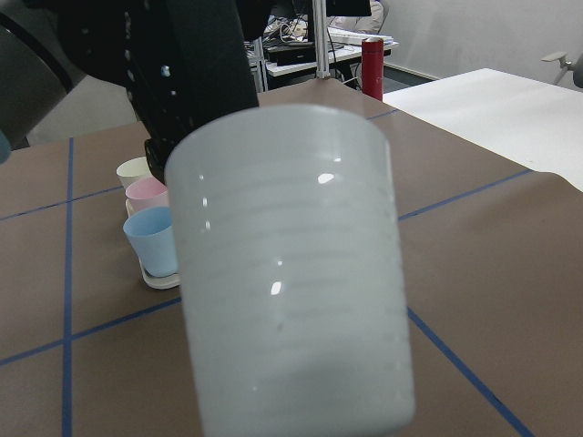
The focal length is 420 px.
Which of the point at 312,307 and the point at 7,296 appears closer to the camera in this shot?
the point at 312,307

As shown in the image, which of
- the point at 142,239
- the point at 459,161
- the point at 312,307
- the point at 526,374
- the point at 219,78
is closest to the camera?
the point at 312,307

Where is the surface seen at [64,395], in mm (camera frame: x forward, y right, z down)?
(469, -255, 200)

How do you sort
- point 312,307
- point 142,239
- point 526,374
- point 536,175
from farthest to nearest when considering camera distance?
point 536,175 → point 142,239 → point 526,374 → point 312,307

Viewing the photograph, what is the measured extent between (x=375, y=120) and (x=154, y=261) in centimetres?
66.8

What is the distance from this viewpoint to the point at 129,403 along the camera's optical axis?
0.452 m

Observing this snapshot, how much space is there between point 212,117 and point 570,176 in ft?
3.250

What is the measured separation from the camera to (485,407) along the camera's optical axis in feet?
1.334

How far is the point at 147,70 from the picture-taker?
19.9cm

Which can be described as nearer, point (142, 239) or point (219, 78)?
point (219, 78)

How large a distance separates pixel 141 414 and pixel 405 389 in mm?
400

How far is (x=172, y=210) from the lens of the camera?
0.141m

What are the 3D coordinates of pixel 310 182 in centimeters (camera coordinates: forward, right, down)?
(12.2, 0.5, -1.0)

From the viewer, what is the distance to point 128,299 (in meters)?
0.591

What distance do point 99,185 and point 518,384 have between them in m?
0.833

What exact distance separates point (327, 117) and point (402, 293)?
6.0cm

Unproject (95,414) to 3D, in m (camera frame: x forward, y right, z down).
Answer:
(0.445, -0.209, 0.210)

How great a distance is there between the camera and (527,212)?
65.9 cm

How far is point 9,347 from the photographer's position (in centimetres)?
53.8

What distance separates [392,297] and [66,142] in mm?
1221

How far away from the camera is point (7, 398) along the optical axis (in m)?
0.474

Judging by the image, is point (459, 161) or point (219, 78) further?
point (459, 161)

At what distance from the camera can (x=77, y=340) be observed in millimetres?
535
